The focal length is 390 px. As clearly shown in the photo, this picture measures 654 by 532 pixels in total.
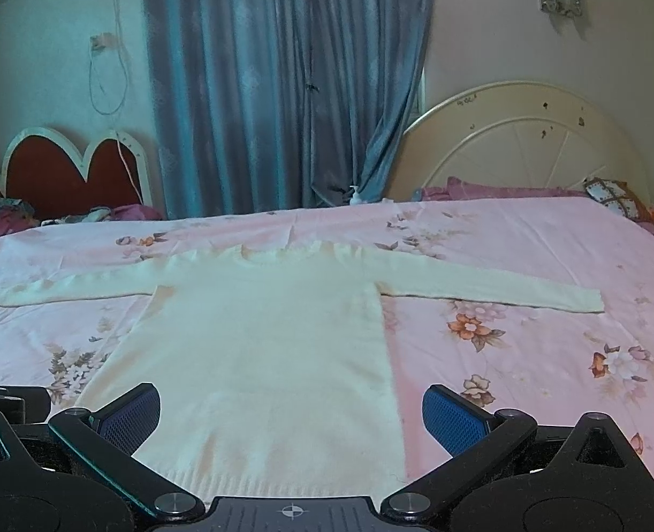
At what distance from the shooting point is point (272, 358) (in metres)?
0.469

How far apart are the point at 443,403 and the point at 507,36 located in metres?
2.229

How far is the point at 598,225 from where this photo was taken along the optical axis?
0.814 m

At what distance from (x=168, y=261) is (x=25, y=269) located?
1.209 feet

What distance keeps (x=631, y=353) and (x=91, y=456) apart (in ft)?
1.930

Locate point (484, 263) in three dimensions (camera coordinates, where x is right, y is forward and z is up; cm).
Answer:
(28.8, 69.0, 0.8)

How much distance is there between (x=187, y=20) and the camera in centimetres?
158.9

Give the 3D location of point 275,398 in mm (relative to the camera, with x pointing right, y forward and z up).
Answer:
(-53, 404, -140)

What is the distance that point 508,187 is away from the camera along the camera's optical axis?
2.017 meters

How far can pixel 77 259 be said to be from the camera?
2.480 ft

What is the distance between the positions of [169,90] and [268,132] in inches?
21.64

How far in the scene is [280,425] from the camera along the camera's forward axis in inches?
14.53

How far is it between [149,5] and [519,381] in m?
2.125

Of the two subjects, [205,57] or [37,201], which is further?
[37,201]

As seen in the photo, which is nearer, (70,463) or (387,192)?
(70,463)

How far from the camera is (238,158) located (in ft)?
6.307

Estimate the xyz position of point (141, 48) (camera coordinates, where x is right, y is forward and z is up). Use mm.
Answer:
(-938, 1702, 1160)

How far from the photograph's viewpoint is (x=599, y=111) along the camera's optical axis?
1.824m

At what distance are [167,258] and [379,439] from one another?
1.887 feet

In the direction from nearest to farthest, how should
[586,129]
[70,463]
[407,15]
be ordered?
[70,463] → [407,15] → [586,129]

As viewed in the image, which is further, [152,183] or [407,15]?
[152,183]

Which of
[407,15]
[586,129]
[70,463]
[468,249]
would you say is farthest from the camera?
[586,129]

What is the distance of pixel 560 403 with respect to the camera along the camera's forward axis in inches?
14.48
